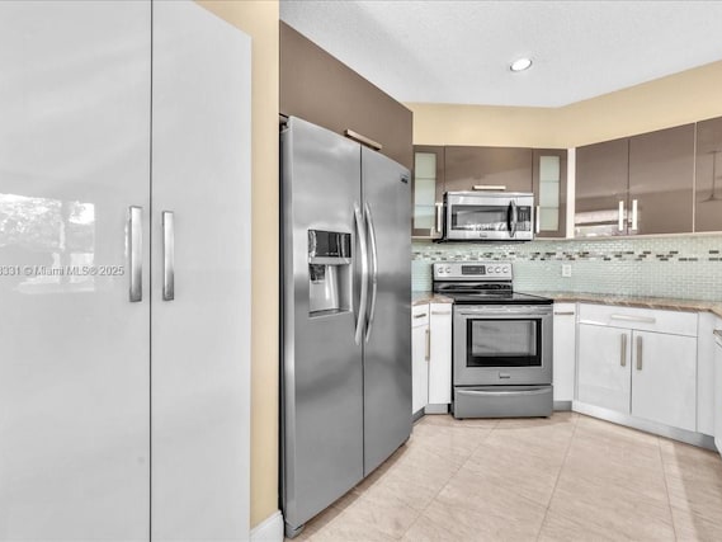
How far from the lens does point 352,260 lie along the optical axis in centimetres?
180

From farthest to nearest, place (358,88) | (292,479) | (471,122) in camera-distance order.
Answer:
1. (471,122)
2. (358,88)
3. (292,479)

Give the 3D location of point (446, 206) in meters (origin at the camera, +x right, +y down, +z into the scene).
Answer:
(0.71, -0.54, 3.13)

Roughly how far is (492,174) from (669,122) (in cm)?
132

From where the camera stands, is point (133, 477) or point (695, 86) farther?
point (695, 86)

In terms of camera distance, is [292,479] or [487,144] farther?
[487,144]

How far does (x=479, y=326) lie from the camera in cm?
281

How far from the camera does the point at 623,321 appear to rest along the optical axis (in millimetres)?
2594

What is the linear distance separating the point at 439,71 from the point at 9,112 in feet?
8.68

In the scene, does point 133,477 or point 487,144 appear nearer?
point 133,477

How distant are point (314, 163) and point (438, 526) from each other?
1.66 m

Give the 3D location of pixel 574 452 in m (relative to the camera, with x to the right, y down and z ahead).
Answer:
(1.29, 1.10, 2.27)

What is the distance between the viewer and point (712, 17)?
2144mm

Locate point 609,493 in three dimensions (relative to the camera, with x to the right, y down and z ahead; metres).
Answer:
(1.24, 1.10, 1.86)

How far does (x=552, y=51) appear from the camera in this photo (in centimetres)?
252

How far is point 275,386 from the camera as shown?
5.08ft

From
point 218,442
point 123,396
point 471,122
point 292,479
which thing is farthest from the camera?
point 471,122

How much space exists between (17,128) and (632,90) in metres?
3.83

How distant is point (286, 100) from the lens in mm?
1658

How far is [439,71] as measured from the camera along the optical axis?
9.24 feet

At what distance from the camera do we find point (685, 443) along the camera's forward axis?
7.76ft

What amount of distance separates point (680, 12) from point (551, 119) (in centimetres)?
131

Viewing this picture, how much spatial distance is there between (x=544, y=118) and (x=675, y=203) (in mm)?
1330
